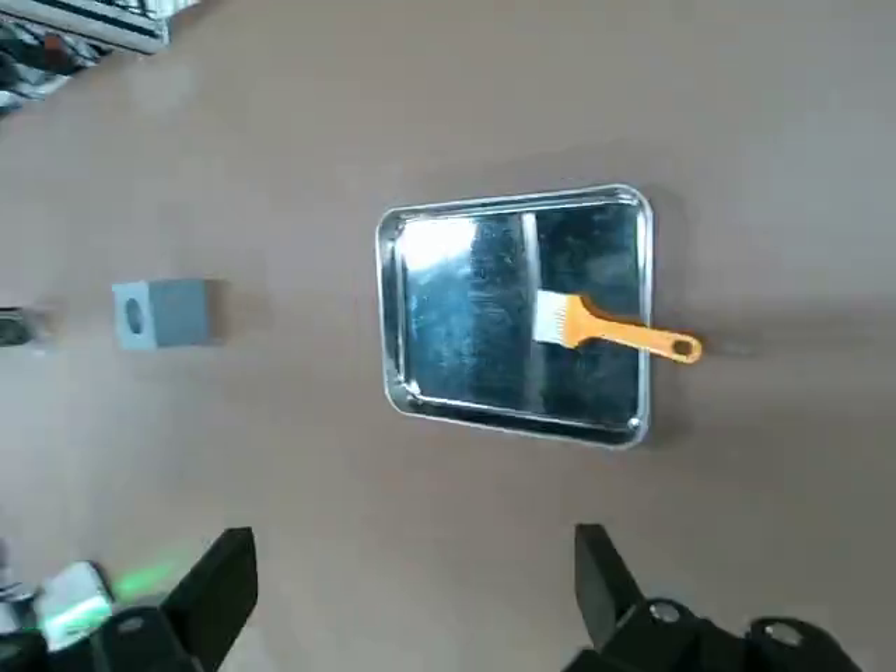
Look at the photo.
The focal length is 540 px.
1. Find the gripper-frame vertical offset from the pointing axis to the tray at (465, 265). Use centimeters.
up by 8.1
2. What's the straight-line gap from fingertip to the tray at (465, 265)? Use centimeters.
37.2
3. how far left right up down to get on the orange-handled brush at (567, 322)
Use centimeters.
right by 10.5; up by 3.3
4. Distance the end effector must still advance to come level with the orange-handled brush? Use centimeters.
29.9
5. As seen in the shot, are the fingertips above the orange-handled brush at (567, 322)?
no
